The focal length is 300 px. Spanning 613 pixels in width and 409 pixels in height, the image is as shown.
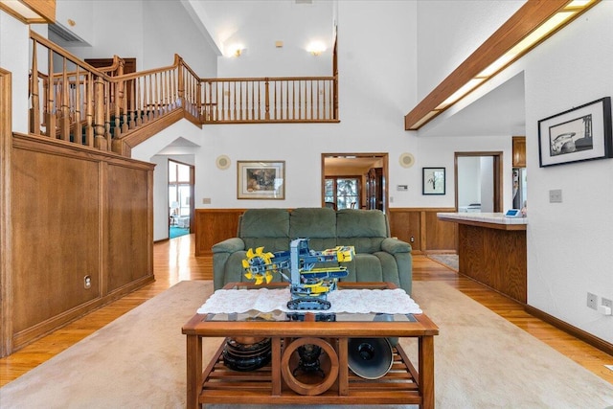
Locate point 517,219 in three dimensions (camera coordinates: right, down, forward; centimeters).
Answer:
(199, 14, 283)

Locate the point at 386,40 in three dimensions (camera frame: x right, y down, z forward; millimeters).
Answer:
(1559, -3192, 5859)

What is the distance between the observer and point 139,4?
6504 millimetres

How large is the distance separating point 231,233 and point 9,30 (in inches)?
167

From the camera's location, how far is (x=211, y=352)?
207 cm

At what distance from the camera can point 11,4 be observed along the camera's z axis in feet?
6.71

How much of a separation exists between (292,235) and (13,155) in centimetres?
244

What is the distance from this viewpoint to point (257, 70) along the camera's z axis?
7.59m

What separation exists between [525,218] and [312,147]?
3874 millimetres

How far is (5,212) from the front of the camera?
2.08 meters

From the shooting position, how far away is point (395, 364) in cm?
152

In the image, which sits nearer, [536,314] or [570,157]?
[570,157]

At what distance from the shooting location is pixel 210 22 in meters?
6.02

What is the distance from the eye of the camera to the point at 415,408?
151 centimetres

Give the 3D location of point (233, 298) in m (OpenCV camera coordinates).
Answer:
(-0.41, 0.52, 1.67)

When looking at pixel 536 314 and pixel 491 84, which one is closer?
pixel 536 314

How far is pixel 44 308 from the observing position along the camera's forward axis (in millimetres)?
2396

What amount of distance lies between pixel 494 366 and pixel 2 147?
3554 mm

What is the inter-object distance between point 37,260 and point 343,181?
9.43 m

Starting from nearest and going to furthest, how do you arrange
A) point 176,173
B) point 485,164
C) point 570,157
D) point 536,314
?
point 570,157
point 536,314
point 485,164
point 176,173

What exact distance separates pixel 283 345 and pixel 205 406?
51 cm

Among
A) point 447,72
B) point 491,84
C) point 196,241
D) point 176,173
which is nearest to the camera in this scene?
point 491,84

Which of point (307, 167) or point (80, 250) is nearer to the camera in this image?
point (80, 250)
